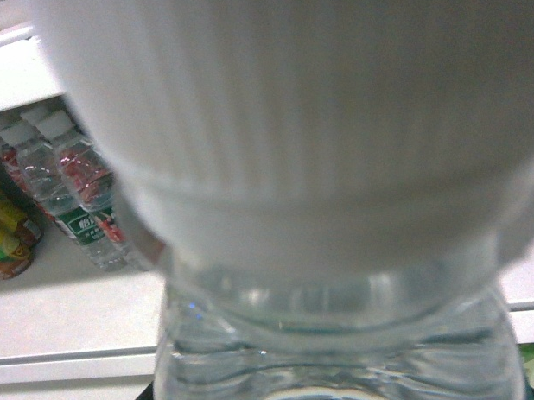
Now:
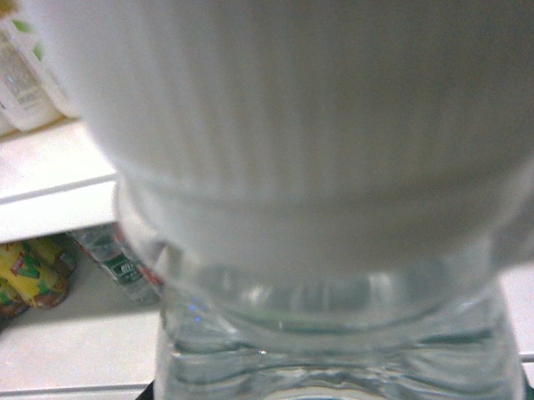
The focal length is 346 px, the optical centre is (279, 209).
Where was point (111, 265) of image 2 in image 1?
[67, 220]
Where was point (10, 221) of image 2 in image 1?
out of view
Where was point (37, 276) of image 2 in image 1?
out of view
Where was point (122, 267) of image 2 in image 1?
[80, 222]
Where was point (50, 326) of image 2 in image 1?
[8, 295]
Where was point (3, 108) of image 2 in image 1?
out of view
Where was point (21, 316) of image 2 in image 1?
out of view
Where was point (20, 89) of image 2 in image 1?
out of view
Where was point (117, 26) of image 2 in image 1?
out of view
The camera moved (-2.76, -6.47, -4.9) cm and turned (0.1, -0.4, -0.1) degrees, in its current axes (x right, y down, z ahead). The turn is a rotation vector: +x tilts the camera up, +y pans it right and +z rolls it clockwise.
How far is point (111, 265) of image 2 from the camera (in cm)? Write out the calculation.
In image 1: (67, 220)
Lens distortion: small
Corrected for the turn = (67, 220) rotated by (-0.1, 0.4, 0.1) degrees = (70, 220)
Parallax in y = 220 - 265 = -45 px
Pixels from centre = 220 - 209 = 11 px
Depth = (focal length * move down - pixels from centre * move ahead) / parallax = (346 * (-6.47) - 11 * (-4.9)) / (-45) = (-2238.62 - (-53.9)) / (-45) = -2184.72 / (-45) = 48.5 cm
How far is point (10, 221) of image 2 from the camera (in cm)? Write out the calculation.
In image 1: out of view, so can't triangulate
Depth: about 26.0 cm
